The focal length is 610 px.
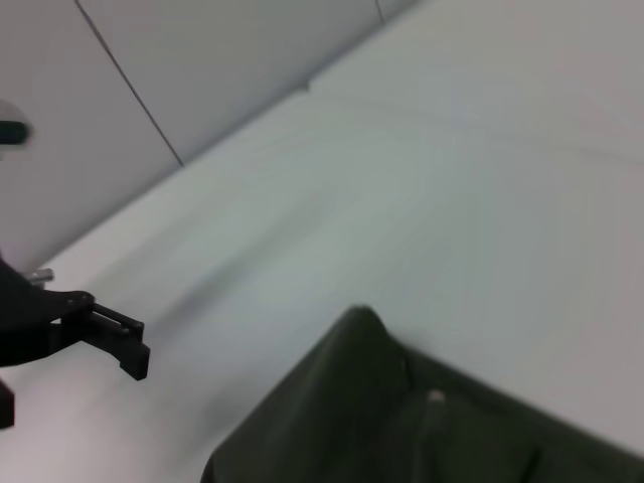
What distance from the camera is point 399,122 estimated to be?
687 mm

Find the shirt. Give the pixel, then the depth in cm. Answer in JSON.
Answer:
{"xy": [423, 422], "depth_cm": 37.1}

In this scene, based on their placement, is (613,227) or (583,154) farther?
(583,154)

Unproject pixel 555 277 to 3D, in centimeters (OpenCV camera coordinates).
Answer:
(16.0, 2.4, 43.1)

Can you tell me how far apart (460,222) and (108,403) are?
34.0cm

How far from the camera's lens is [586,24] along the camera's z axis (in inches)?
27.07

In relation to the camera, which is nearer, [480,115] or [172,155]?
[480,115]

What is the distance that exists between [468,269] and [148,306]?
324 mm

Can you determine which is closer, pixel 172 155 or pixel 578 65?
pixel 578 65

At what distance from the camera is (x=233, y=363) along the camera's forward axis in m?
0.503

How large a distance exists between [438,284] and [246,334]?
0.559 ft

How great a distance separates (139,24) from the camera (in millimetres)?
773

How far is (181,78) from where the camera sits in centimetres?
82.7

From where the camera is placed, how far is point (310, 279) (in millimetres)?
542

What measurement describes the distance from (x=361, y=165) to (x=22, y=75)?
41.6cm

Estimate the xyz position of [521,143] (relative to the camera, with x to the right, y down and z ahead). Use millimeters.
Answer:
(179, -92, 566)

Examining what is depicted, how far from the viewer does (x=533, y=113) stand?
595 millimetres

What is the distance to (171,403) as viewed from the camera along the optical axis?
1.641 feet
